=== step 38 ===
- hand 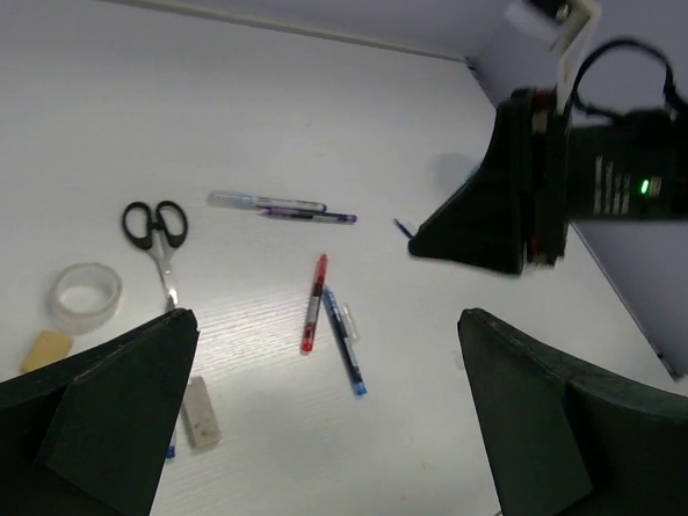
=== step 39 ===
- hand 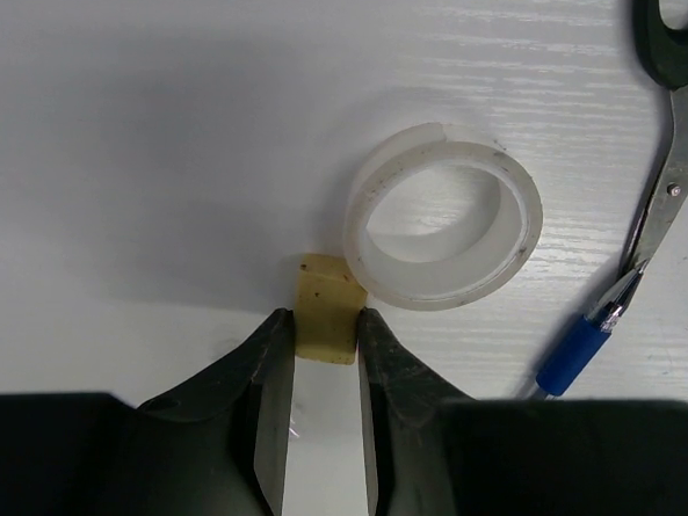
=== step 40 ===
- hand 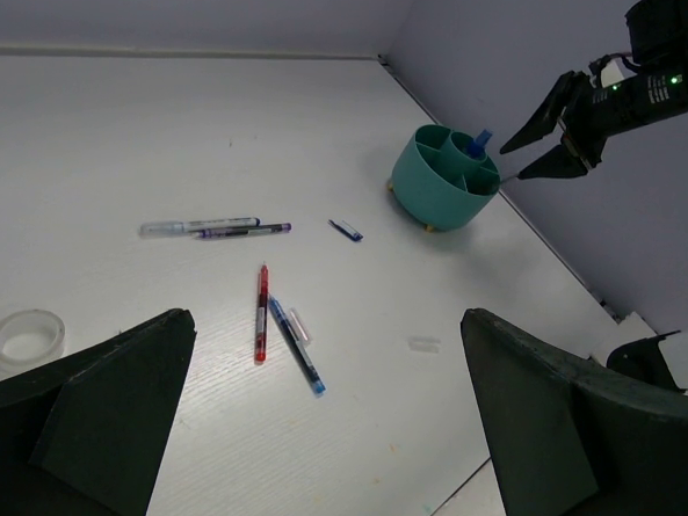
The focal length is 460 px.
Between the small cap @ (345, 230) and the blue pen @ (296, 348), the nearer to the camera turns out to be the blue pen.
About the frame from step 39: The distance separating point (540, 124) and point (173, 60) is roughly 99 mm.
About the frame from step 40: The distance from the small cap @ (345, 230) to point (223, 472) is 334 mm.
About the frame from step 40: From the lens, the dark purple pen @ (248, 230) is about 535 mm away.
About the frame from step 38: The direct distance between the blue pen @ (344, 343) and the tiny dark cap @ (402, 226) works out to 199 mm.
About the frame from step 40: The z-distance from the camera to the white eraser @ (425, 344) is 545 mm.
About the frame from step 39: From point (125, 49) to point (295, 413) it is 134 mm.
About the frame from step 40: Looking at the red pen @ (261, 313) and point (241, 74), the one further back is point (241, 74).
